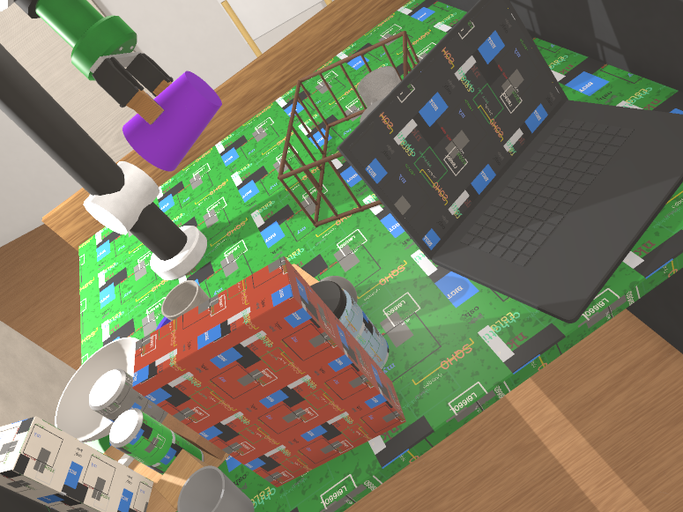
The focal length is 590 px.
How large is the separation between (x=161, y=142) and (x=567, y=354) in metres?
1.286

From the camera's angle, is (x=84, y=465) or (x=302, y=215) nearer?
(x=84, y=465)

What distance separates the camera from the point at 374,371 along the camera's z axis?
0.695 meters

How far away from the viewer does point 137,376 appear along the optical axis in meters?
0.579

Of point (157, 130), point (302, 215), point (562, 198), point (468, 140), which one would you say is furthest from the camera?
point (302, 215)

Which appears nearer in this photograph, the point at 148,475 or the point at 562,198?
the point at 562,198

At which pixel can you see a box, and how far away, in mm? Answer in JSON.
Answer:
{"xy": [268, 376], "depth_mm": 604}

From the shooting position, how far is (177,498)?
2.386 feet

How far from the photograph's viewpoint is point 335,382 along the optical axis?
0.633 m

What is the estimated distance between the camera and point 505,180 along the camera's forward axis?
87.5 centimetres

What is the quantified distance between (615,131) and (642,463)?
0.887m

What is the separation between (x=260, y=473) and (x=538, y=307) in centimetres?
39.4

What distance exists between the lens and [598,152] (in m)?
0.818

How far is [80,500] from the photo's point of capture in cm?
72.9

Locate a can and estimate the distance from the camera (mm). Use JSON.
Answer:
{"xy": [149, 441], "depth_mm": 744}

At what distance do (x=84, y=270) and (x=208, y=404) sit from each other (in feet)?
2.993

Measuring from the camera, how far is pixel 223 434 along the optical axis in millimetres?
647

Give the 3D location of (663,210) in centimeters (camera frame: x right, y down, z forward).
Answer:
(39.8, -5.7, 72.4)

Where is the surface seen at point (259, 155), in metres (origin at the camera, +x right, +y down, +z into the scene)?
(-0.186, -0.228, 1.329)

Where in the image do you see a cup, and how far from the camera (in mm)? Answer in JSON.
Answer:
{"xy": [207, 495], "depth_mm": 732}
